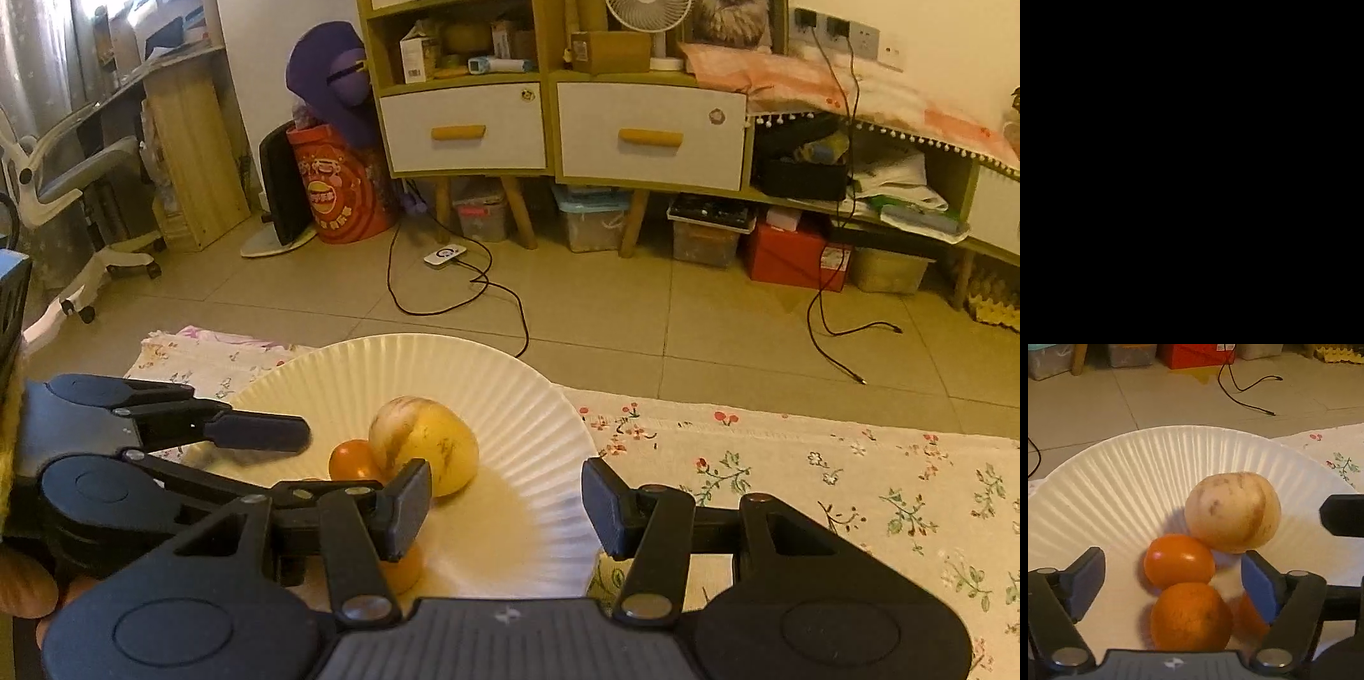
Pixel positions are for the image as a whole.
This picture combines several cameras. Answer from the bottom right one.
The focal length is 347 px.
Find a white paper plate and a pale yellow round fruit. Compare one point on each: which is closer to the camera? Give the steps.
White paper plate: pixel (1110, 479), depth ≈ 19.6 cm
Pale yellow round fruit: pixel (1233, 513), depth ≈ 16.1 cm
Compare the depths: 16.1 < 19.6
Closer to the camera: pale yellow round fruit
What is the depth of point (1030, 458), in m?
0.71
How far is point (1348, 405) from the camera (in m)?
1.03
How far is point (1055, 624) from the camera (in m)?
0.07
